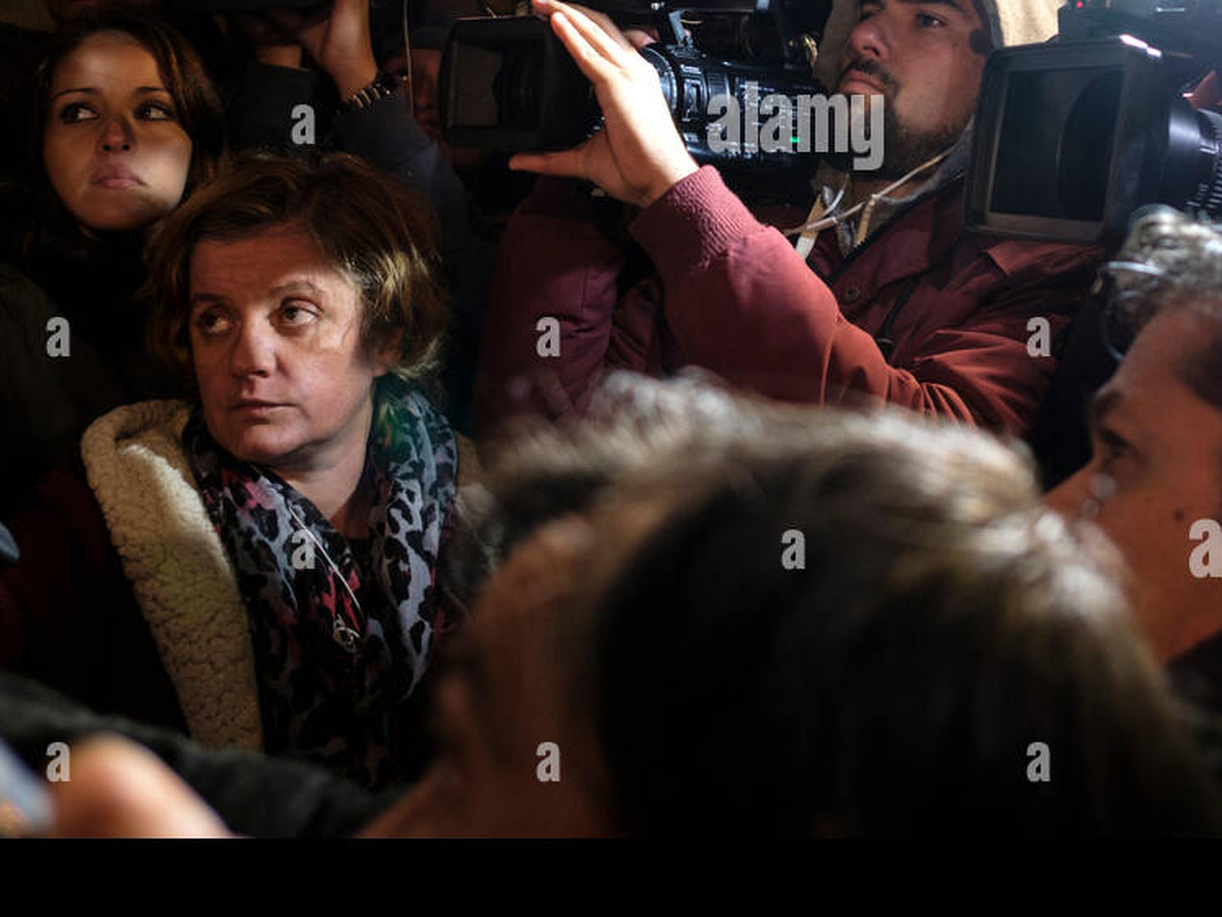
**Which of the patterned scarf at [342, 589] and the spot at [966, 577] is the camera farther from?**
The patterned scarf at [342, 589].

**Which has the larger distance to the camera, the woman with dark hair at [249, 491] or the spot at [1026, 0]?**
The spot at [1026, 0].

**What is the depth value of the spot at [1044, 182]? Measure in m.**
Roughly 1.36 metres.

**i need the depth for the spot at [515, 95]
Measure in m.**
Roughly 1.52 metres.

**What is the distance between the patterned scarf at [342, 589] and the woman with dark hair at [249, 491], measured point to point? Measure in m.**
Roughly 0.11 metres.

**Say how far the spot at [1044, 182] is from the spot at [966, 577]. Measure in m.**
Roughly 0.61 metres.

